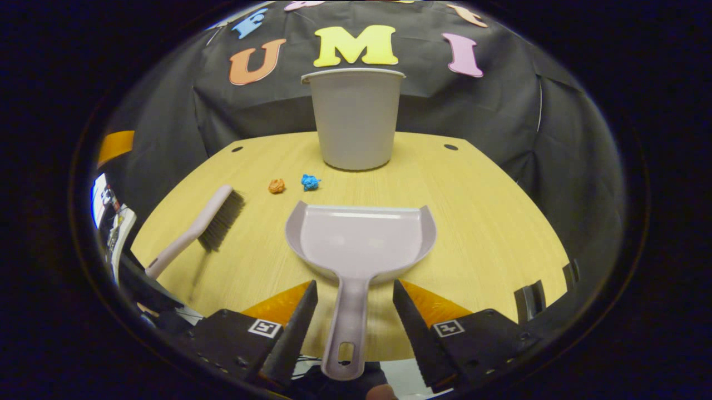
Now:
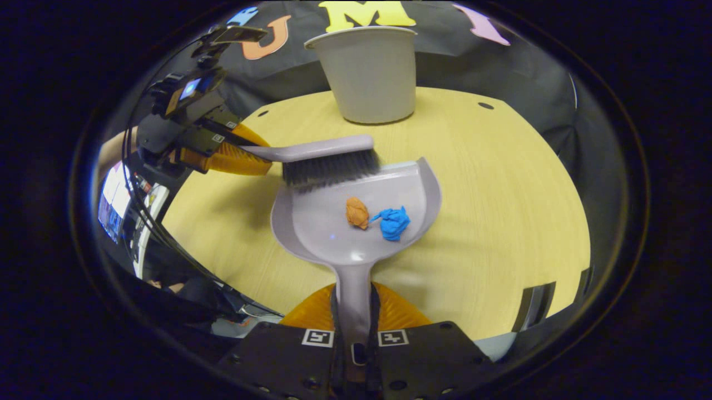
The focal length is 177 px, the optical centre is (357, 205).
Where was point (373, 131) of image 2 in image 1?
[356, 178]
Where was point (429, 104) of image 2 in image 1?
[401, 149]
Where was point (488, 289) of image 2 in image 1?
[484, 300]
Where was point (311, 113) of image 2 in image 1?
[290, 154]
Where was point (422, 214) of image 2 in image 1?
[417, 251]
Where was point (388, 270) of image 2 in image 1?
hidden
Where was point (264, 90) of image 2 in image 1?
[240, 123]
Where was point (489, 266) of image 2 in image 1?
[480, 283]
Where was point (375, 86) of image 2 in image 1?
[361, 133]
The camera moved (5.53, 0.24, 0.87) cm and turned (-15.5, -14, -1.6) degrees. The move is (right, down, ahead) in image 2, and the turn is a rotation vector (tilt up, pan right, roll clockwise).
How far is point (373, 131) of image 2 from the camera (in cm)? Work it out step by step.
Match in image 1: (356, 178)
Lens distortion: too large to triangulate
Depth ≈ 31.8 cm
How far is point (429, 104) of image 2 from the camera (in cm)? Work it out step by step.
Match in image 1: (401, 149)
Lens distortion: too large to triangulate
Depth ≈ 36.7 cm
